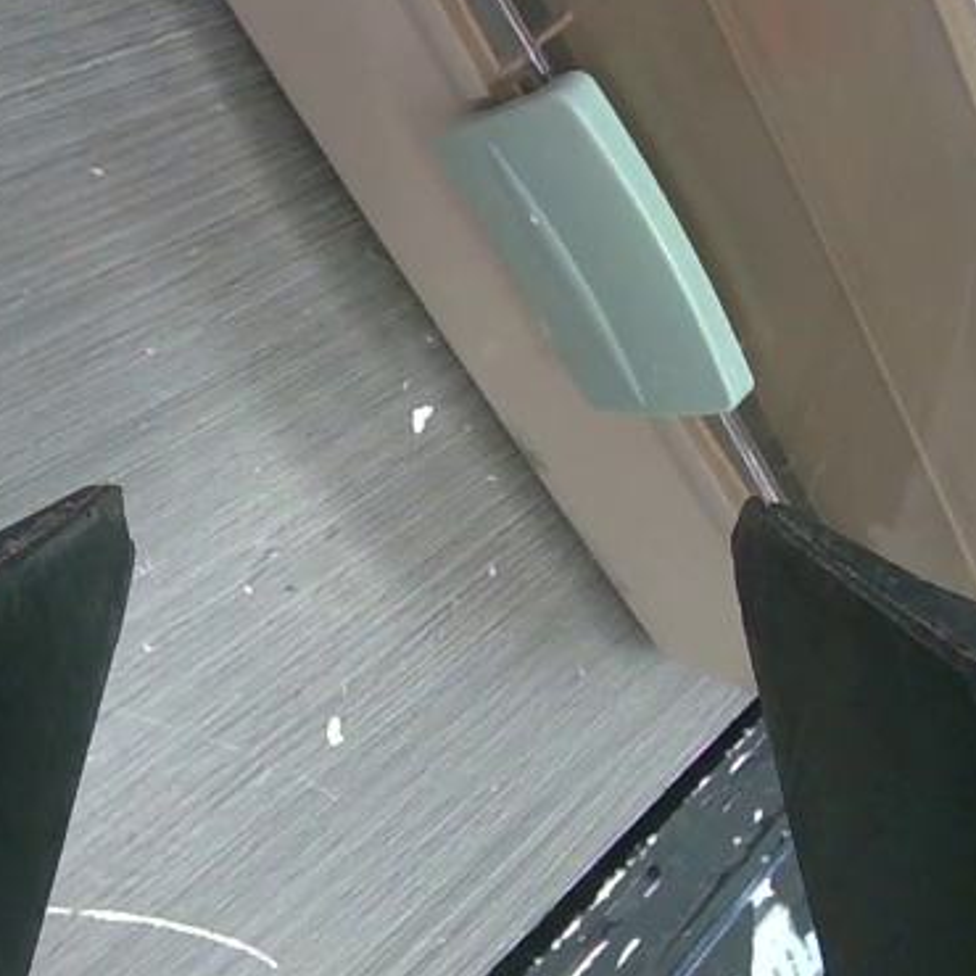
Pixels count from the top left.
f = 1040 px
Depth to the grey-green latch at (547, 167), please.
Roughly 23.0 cm

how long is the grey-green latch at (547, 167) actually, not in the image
Roughly 8.8 cm

